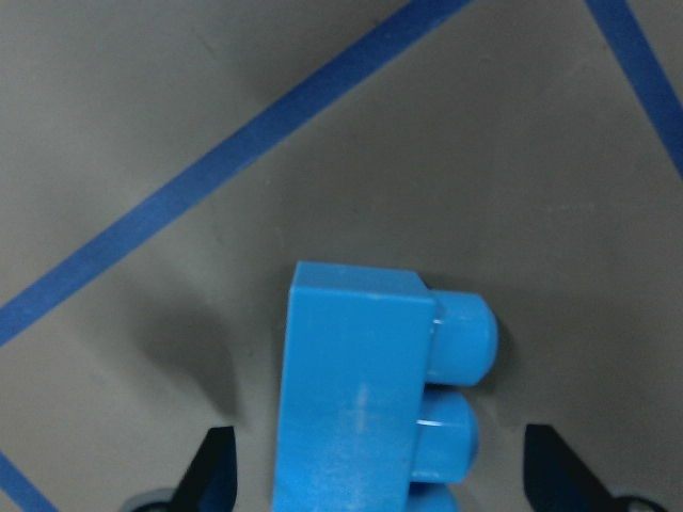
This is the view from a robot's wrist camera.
Between the blue block at (x=352, y=396) and point (x=78, y=277), the distance is 9.3 centimeters.
The distance from the camera to the blue block at (x=352, y=396) is 13.6 centimeters.
Point (x=259, y=434) appears at a camera distance of 17.1 centimeters.
Of point (x=148, y=387) and point (x=359, y=475), the more distant from the viewpoint is point (x=148, y=387).
From the camera's viewpoint, the farther of point (x=185, y=25) and point (x=575, y=305) is point (x=575, y=305).
The depth at point (x=464, y=100) is 14.2 centimeters.
The photo places point (x=78, y=277) at a depth of 15.5 centimeters.
